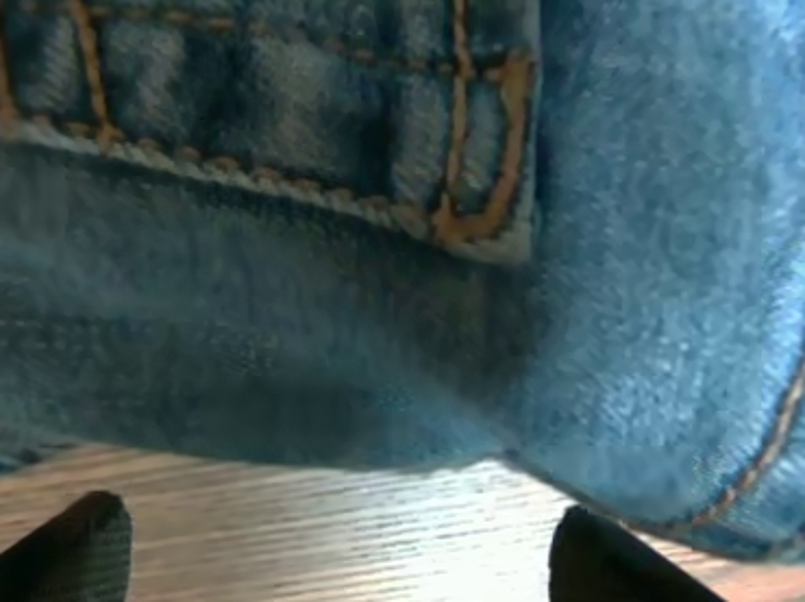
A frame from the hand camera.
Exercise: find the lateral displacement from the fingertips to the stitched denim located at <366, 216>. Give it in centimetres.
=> 0.4 cm to the right.
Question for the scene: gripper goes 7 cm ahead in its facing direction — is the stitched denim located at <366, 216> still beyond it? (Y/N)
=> N.
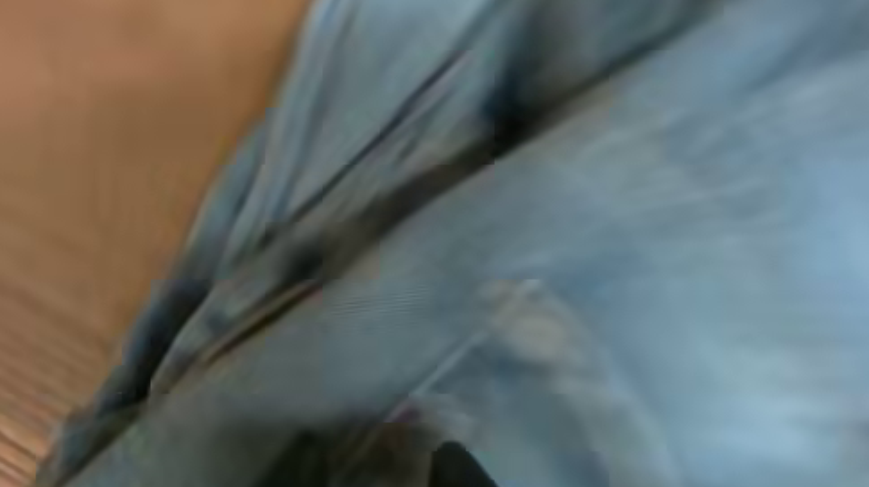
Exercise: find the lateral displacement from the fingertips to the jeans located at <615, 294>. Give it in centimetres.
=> 7.3 cm to the right.
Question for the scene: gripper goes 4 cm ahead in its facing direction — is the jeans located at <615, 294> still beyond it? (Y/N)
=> Y.
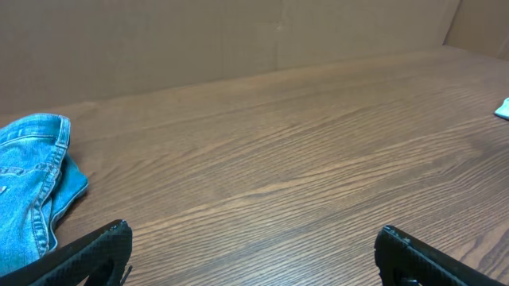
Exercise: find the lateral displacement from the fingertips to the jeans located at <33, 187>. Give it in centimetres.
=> 23.7 cm to the left.
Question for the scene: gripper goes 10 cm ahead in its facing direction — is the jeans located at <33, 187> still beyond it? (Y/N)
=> Y.
